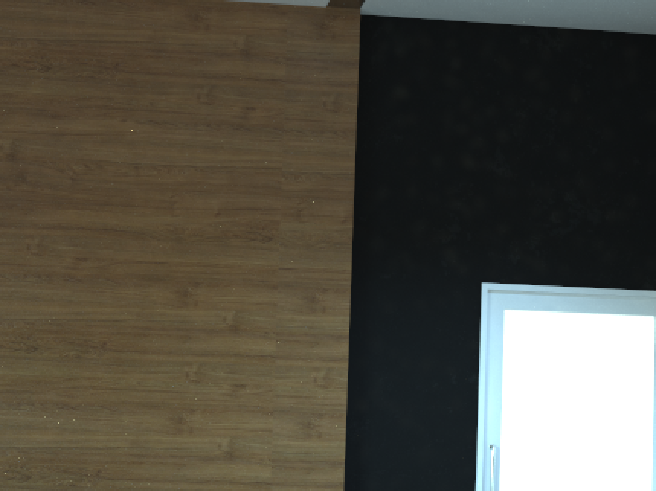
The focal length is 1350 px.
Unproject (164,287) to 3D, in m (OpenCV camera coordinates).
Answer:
(-0.93, 0.24, 7.59)

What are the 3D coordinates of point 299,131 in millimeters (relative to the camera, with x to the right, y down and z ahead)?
(-165, -650, 7803)

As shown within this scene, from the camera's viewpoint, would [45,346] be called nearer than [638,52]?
Yes

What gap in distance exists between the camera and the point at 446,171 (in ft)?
26.3

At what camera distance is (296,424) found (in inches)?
300

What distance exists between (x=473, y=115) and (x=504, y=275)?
0.96 m

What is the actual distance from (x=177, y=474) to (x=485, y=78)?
2943 mm

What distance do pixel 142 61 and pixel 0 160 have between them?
3.22 ft

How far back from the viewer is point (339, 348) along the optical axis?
7.70m

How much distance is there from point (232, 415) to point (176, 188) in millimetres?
1327

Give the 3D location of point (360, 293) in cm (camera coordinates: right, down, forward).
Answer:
(19, 28, 785)

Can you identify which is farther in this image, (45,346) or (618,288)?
(618,288)

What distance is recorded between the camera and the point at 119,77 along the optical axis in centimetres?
769

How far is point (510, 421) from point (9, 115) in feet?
11.1

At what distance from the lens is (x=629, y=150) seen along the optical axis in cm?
818

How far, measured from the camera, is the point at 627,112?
8.20 meters

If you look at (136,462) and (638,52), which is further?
(638,52)

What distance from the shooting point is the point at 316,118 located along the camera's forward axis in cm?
782

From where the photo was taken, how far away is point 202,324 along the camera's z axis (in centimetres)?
760

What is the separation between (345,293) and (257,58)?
1.44 m

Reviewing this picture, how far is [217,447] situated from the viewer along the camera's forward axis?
7.53 m
